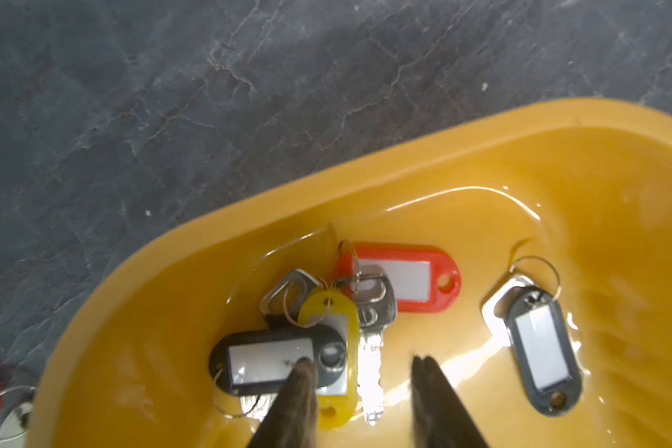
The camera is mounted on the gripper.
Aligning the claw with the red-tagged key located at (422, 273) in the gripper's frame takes 2.2 cm to the right and 0.0 cm up.
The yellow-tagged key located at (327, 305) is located 3.0 cm from the end effector's fingertips.
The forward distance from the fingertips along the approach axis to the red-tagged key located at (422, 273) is 3.7 cm.
